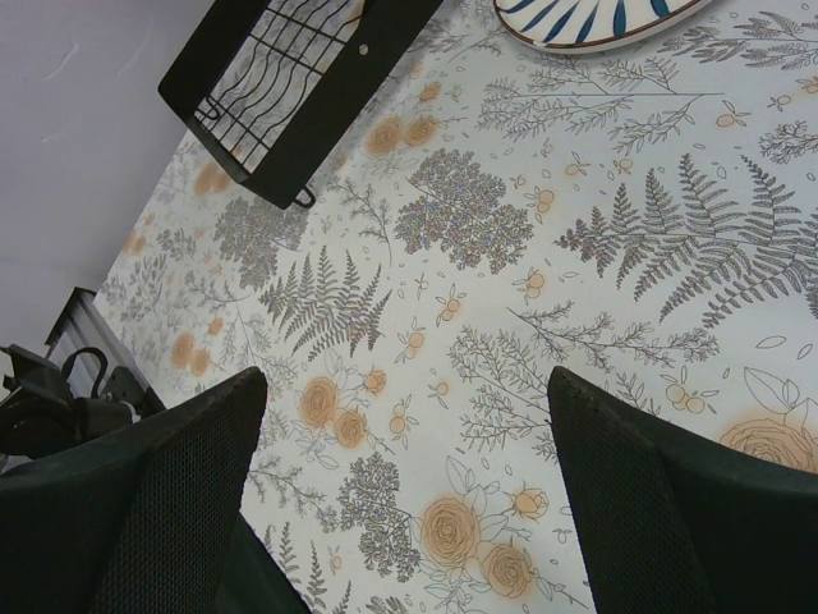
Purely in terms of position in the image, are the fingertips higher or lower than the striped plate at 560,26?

lower

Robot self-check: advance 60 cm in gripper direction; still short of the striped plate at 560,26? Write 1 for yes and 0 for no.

0

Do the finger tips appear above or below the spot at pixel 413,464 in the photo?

above

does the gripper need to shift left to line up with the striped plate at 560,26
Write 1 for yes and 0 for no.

0

